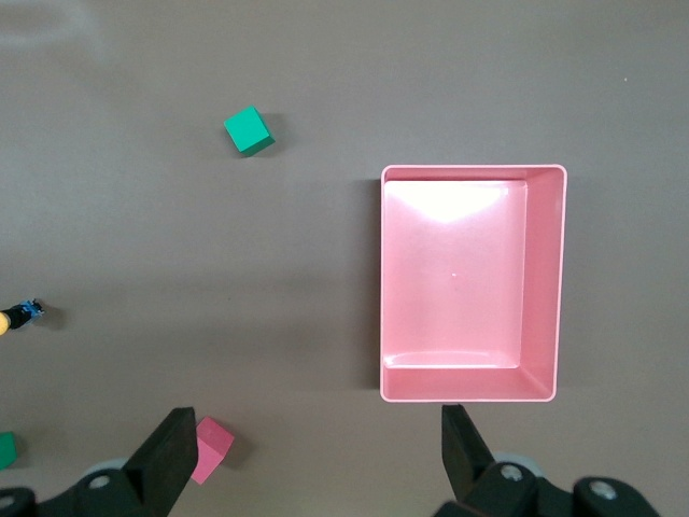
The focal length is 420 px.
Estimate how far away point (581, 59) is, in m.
0.61
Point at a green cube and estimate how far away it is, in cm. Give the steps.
Position in the image: (250, 134)
Opposite edges: (234, 140), (263, 123)
Size in pixels = sqrt((263 - 234)^2 + (140 - 123)^2) = 34 px
Actual size: about 4.9 cm
Distance from the camera = focal length * actual size / size in pixels = 420 * 4.9 / 34 = 60.5 cm
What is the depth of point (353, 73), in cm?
62.3
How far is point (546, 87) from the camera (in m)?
0.62
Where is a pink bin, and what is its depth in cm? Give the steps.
Position in the image: (472, 237)
Opposite edges: (381, 282), (560, 283)
Size in pixels = sqrt((560 - 381)^2 + (283 - 282)^2) = 179 px
Actual size: about 25.3 cm
Distance from the camera = focal length * actual size / size in pixels = 420 * 25.3 / 179 = 59.4 cm
